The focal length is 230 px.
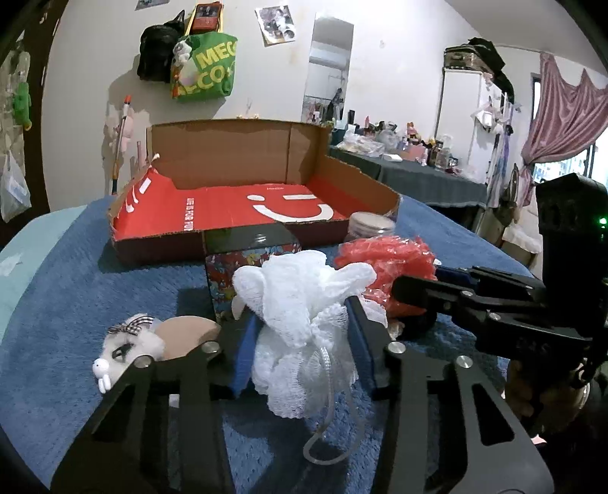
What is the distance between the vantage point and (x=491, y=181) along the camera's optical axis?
1596mm

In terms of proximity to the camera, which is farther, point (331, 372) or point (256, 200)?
point (256, 200)

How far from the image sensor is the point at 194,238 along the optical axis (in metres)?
0.210

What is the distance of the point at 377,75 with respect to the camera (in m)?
1.306

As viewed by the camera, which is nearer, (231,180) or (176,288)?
(176,288)

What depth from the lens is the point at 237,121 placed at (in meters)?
0.395

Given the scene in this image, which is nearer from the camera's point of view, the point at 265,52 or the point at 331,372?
the point at 331,372

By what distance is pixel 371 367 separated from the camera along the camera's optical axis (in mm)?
69

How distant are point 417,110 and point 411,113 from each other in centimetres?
7.9

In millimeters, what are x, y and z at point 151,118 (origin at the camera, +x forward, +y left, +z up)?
(944, 813, 669)

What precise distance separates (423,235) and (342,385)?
33.6cm

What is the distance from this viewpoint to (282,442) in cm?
9.5

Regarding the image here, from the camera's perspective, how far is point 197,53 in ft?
2.491

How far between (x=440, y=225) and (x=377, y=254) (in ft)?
1.208

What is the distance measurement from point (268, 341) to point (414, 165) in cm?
133.6

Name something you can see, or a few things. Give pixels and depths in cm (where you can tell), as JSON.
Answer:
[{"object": "open cardboard box", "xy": [236, 182], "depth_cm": 45.6}, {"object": "white mesh sponge", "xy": [300, 323]}, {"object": "blue bedspread", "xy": [76, 281]}]

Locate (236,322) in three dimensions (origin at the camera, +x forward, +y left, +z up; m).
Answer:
(0.092, 0.027, -0.034)

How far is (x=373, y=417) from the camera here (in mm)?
111
